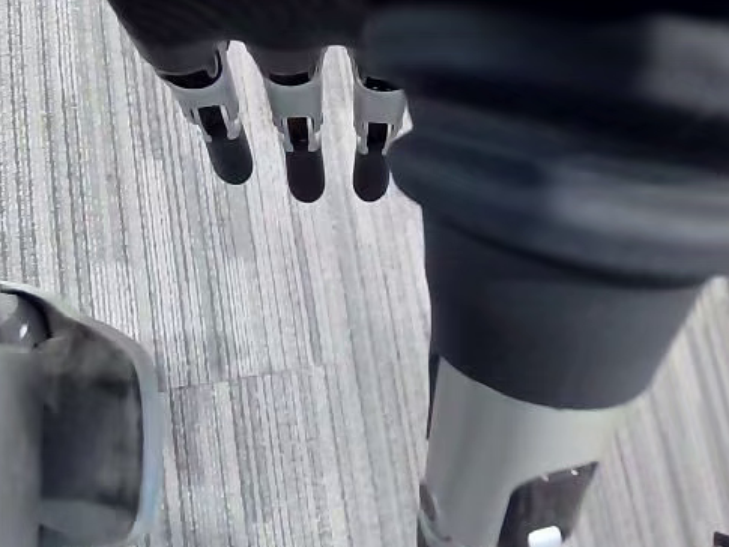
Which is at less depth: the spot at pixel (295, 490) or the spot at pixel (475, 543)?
The spot at pixel (475, 543).
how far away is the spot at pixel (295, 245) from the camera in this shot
Its depth is about 426mm.
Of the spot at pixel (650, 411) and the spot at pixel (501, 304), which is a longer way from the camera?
Farther: the spot at pixel (650, 411)
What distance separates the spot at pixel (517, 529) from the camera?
Around 83mm.
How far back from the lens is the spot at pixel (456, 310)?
The spot at pixel (456, 310) sits about 68mm away.
